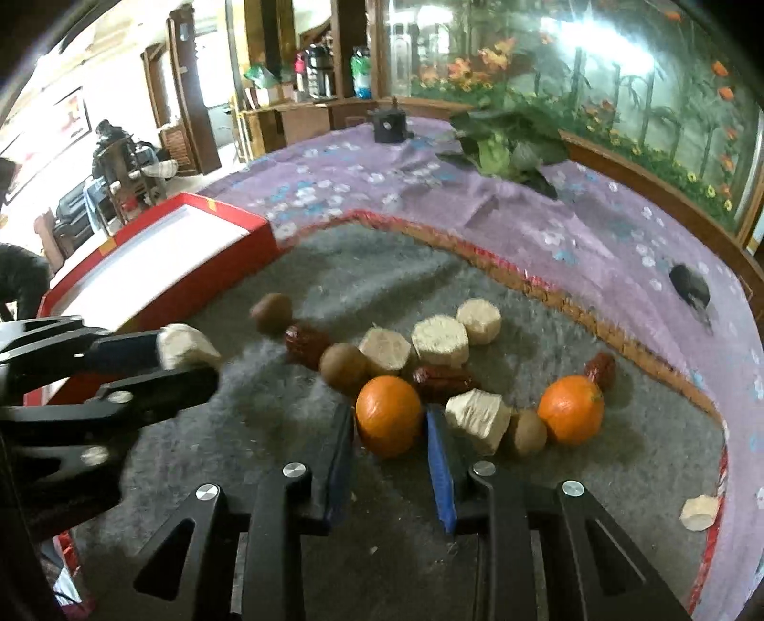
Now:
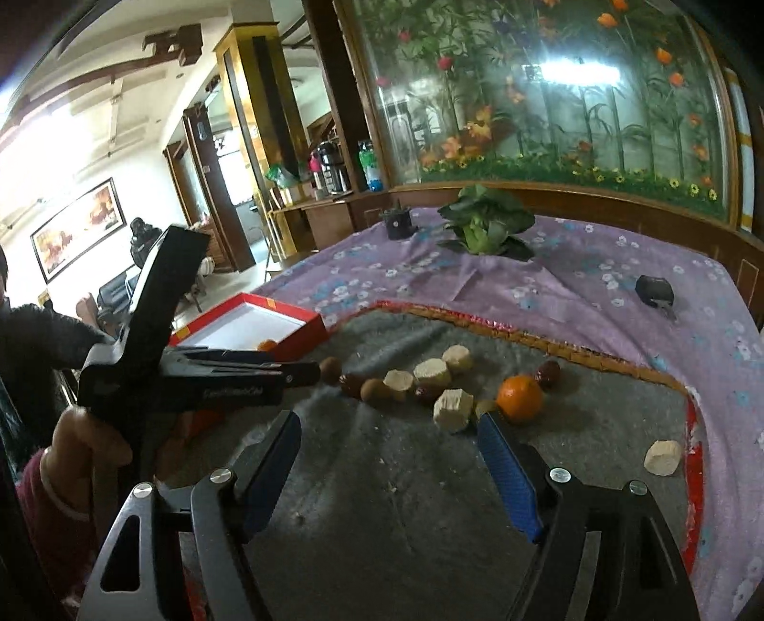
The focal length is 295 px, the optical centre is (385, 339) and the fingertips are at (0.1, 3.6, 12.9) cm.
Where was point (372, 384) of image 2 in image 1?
[340, 353]
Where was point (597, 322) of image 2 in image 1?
[644, 304]
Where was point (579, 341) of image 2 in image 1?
[627, 326]
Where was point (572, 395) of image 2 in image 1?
[624, 409]
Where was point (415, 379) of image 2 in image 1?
[414, 351]
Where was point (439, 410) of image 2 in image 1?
[456, 422]
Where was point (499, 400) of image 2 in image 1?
[546, 412]
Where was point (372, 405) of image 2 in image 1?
[339, 389]
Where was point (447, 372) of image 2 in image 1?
[466, 346]
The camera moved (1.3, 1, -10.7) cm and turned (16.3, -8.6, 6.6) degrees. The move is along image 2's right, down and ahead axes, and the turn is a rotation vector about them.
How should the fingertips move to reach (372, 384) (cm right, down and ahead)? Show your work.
Same point in image 1: (340, 353)
Lens distortion: small
Without the rotation = (340, 353) rotated by (-16.3, 8.6, -6.6) degrees = (391, 443)
Shift in y = 443 − 384 = 59 px
Pixels from centre = 443 − 339 = 104 px
Depth = (focal length × move down − pixels from centre × move ahead) / shift = (295 × 1 − 104 × (-10.7)) / 59 = (295 − (-1112.8)) / 59 = 1407.8 / 59 = 23.9 cm
Right of the camera = (x − centre x) × depth / focal length = (372 − 385) × 23.9 / 295 = -1.1 cm
Down from the camera = (y − centre y) × depth / focal length = (384 − 339) × 23.9 / 295 = 3.6 cm
From the fingertips = (right, down, depth) − fingertips = (-1.1, 3.6, 23.9) − (0.1, 3.6, 12.9) = (-1.2, 0.0, 11.0) cm
If I closed now, would that point be between the fingertips? no
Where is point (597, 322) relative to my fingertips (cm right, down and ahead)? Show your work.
Same point in image 1: (644, 304)
Lens distortion: too large to triangulate
Depth by eye ≈ 24.8 cm
Right of the camera ≈ 21.9 cm
Down from the camera ≈ -1.8 cm
From the fingertips = (right, down, depth) − fingertips = (21.9, -1.8, 24.8) − (0.1, 3.6, 12.9) = (21.8, -5.4, 11.9) cm
If I closed now, would that point be between the fingertips? no
